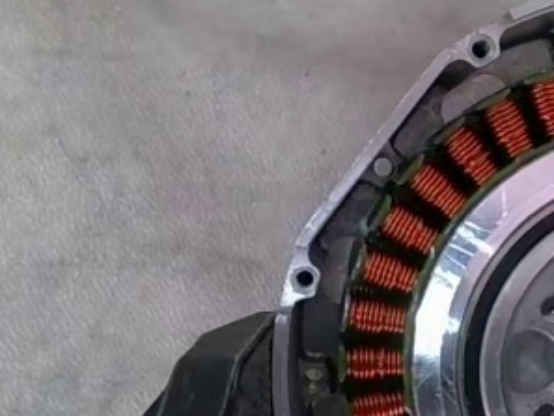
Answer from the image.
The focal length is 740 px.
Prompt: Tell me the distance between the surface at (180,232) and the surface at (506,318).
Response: 5.3cm

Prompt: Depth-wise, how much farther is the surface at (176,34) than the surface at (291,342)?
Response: 2.7cm

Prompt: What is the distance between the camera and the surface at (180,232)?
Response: 12.1cm

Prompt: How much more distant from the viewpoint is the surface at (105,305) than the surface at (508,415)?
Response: 2.0cm

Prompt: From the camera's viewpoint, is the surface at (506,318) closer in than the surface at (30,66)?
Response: yes

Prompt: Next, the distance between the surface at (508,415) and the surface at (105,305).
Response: 6.4cm

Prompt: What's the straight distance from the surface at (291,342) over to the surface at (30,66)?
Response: 6.2cm

